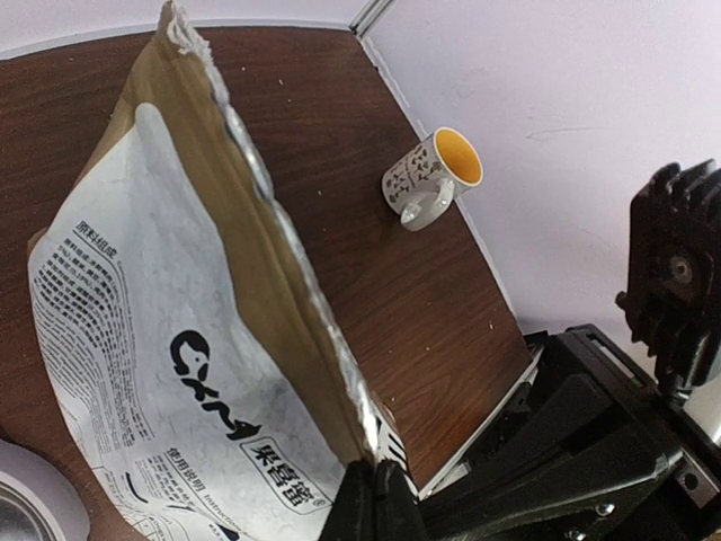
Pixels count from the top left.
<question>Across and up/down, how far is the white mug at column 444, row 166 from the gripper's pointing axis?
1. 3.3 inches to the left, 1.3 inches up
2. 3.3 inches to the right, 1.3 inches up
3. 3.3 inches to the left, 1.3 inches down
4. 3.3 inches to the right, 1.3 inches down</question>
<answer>2. 3.3 inches to the right, 1.3 inches up</answer>
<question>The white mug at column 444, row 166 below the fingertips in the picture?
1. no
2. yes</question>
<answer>1. no</answer>
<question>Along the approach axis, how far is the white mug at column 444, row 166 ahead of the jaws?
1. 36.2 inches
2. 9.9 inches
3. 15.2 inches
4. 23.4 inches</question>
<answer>3. 15.2 inches</answer>
